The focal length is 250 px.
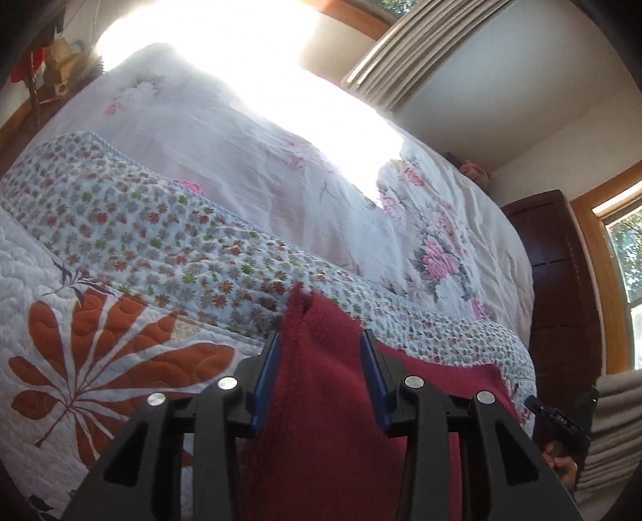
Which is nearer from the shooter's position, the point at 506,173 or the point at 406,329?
the point at 406,329

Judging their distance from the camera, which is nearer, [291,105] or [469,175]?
[291,105]

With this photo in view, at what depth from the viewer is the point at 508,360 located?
384 mm

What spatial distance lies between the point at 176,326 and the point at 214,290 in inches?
2.01

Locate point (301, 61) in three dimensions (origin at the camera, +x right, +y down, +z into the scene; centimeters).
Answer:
(-11.9, -125.1, 105.8)

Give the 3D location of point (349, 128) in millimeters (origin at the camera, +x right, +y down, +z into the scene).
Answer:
(90, -481, 721)

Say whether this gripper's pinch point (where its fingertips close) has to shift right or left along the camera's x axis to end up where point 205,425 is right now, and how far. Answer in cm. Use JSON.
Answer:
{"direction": "left", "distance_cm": 3.3}

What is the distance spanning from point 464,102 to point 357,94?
0.693 metres

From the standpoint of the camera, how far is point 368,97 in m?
1.172

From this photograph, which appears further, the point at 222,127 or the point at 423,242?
the point at 423,242

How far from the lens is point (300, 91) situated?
0.701 metres

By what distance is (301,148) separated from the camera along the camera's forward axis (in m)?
0.572

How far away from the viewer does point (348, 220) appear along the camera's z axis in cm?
54.6

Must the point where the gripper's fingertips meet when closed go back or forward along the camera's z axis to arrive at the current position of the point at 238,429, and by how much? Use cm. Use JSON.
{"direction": "back", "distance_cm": 6.7}

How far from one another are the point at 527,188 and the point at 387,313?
1682mm

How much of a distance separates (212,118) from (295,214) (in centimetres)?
34.3

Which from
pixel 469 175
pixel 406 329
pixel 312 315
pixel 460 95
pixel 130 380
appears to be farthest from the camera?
pixel 469 175

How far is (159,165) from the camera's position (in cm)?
38.7

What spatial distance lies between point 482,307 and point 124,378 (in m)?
0.848

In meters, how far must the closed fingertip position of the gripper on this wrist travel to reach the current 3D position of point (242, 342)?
0.082

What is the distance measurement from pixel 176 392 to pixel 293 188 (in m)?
0.469

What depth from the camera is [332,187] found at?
1.844ft

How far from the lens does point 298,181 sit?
1.712 ft

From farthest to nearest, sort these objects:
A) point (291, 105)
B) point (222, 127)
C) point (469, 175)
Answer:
point (469, 175) > point (291, 105) > point (222, 127)

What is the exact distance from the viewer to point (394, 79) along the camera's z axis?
1030 mm

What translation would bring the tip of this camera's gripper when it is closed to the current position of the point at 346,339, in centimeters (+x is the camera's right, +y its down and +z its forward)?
(2.2, 2.7, 9.2)

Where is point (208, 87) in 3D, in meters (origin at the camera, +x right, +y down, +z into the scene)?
(-0.332, -0.541, 0.514)
